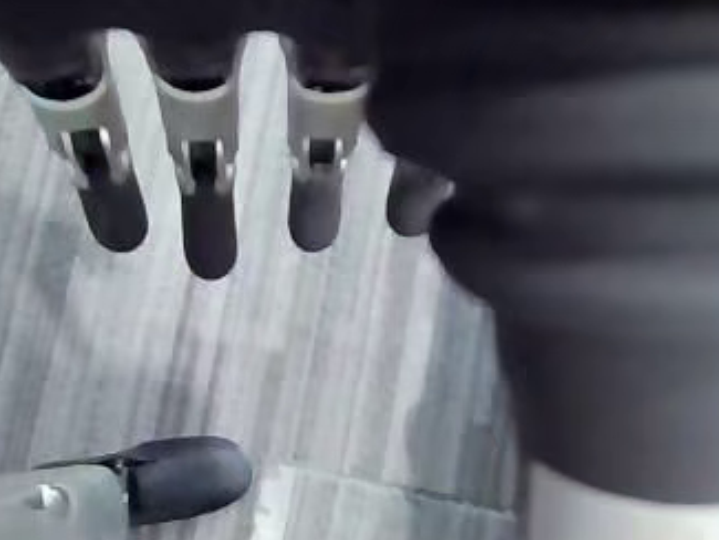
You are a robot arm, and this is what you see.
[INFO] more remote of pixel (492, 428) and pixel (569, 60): pixel (492, 428)
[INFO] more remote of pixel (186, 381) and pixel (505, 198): pixel (186, 381)
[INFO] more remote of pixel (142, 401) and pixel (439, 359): pixel (439, 359)
